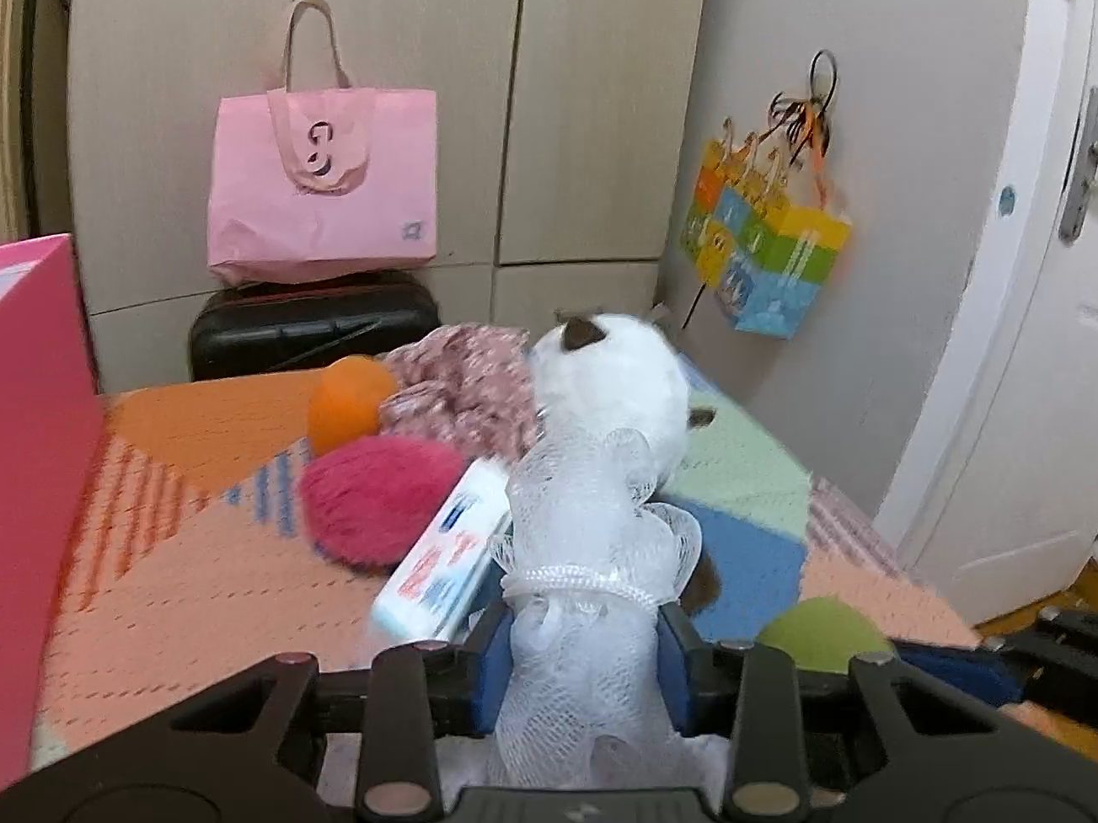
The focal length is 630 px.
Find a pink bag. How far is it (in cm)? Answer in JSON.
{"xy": [319, 180], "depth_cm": 70.5}
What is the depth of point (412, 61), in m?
0.756
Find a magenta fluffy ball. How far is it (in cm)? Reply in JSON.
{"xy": [371, 495], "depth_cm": 20.6}
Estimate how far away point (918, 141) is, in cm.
59.7
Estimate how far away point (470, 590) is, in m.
0.173
